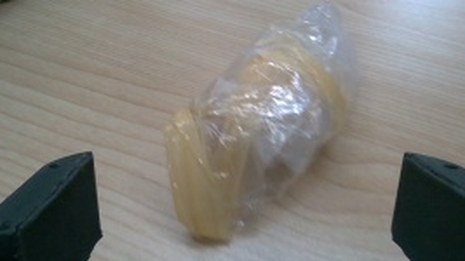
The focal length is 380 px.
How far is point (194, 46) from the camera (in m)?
0.205
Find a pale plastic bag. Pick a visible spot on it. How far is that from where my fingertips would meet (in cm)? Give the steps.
Where the fingertips would meet: pixel (241, 173), depth ≈ 11.2 cm
Pale plastic bag: pixel (251, 129), depth ≈ 12.7 cm
Forward = object depth - fingertip depth = 12.7 - 11.2 = 1.5 cm
Right of the fingertips ≈ 0.5 cm
Down from the fingertips ≈ -1.4 cm
Total distance = sqrt(forward^2 + right^2 + down^2) = sqrt(1.5^2 + 0.5^2 + (-1.4)^2) = 2.1 cm
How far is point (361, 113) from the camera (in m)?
0.170
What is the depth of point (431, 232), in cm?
7.7
